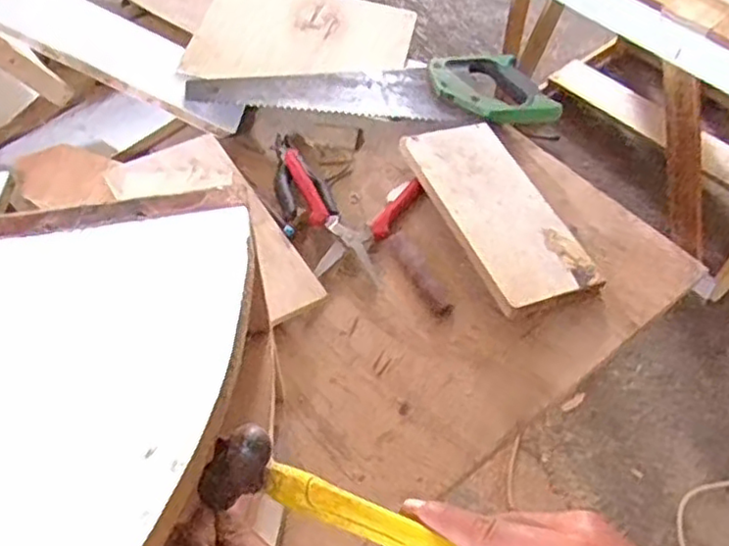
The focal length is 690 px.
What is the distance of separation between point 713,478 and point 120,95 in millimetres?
1256

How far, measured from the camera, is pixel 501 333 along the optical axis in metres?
0.655

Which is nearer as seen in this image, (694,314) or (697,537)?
(697,537)

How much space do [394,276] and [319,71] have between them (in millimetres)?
329

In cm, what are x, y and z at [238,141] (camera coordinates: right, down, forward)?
(-14.9, -15.5, 81.1)

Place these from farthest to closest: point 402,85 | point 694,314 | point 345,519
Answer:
point 694,314 > point 402,85 > point 345,519

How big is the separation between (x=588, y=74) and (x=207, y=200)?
1779mm

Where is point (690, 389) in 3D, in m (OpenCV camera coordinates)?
(0.692, 0.248, 1.463)

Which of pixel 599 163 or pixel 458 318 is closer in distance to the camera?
pixel 458 318

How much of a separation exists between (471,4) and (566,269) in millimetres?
1849

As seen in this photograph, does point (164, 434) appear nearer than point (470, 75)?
Yes

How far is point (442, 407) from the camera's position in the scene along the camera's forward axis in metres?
0.618

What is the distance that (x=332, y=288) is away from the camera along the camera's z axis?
0.693m

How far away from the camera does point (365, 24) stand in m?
0.919

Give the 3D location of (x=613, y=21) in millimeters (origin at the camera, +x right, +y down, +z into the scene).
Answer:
(481, -486, 1327)

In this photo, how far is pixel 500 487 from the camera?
51.60 inches

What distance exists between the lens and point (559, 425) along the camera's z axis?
54.40 inches

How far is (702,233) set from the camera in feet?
5.322

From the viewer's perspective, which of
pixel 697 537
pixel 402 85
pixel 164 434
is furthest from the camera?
pixel 697 537

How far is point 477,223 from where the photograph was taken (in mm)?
707

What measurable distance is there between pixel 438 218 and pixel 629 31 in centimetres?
84.2

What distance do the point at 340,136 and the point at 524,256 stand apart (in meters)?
0.274

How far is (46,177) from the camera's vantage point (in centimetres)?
72.8
